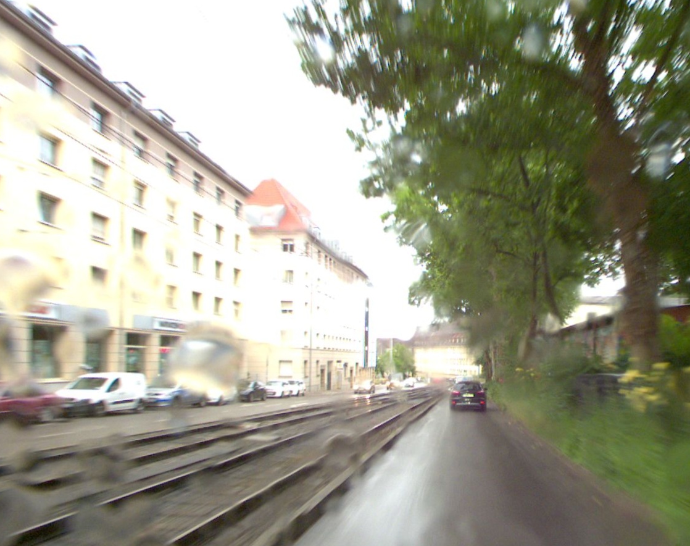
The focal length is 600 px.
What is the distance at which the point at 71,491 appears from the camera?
9.35 metres

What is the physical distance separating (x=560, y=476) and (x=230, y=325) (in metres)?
43.5

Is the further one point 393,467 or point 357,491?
point 393,467

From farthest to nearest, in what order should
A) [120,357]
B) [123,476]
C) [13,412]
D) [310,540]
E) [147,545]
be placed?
1. [120,357]
2. [13,412]
3. [123,476]
4. [147,545]
5. [310,540]

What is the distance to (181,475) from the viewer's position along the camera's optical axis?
10533 mm

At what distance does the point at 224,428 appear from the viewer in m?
18.4

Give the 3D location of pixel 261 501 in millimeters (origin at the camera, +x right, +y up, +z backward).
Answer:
(-1155, -3185, -8402)

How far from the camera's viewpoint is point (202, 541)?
660 centimetres

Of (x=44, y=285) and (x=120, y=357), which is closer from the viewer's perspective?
(x=44, y=285)

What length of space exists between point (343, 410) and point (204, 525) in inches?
812

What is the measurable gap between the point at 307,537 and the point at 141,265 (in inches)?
1356

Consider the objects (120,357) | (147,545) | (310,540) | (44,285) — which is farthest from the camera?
(120,357)

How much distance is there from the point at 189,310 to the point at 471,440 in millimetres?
32060

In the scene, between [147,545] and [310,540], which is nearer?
[310,540]

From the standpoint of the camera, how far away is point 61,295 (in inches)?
1239

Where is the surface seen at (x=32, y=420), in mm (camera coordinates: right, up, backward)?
(-10250, -5026, -21628)

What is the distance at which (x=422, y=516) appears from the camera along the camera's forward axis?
7.06 m

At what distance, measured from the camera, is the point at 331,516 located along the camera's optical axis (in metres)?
7.20

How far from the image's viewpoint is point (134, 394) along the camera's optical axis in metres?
27.4

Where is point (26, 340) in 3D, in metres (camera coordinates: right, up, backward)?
(-13.62, -3.15, -28.94)

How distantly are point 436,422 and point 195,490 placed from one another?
13.0 meters

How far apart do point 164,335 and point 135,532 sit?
36277 millimetres

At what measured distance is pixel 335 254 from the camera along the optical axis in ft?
245
